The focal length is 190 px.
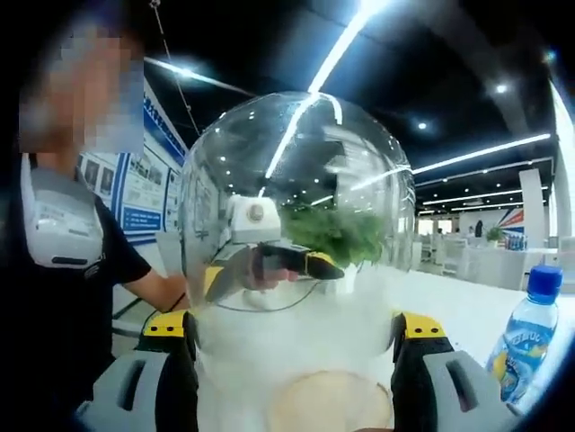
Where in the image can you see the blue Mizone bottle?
(526, 337)

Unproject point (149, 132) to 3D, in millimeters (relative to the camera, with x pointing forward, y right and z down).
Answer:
(1670, -1824, -1110)

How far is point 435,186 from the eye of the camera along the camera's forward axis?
4.11 metres

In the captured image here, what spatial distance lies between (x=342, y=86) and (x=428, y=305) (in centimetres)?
265.1

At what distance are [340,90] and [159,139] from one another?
8.636 feet

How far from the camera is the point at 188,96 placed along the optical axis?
2132 millimetres

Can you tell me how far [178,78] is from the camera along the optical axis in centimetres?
161.9

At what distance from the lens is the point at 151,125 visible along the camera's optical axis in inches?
65.66

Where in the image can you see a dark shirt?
(63, 315)

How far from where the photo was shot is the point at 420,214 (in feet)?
15.59

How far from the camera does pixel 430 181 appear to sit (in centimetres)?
401.6

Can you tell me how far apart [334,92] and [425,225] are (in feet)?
14.32

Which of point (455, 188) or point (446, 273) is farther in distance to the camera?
point (455, 188)

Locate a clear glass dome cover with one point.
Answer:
(296, 189)

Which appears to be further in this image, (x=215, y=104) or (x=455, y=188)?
(x=455, y=188)

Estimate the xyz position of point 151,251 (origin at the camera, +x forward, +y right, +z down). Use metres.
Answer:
(2.015, -1.944, 0.409)

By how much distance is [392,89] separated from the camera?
1877 mm

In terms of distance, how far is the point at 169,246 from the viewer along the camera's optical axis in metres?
1.03

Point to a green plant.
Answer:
(346, 234)

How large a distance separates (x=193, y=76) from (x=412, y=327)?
96.47 inches

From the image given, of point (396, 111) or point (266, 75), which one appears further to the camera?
point (396, 111)
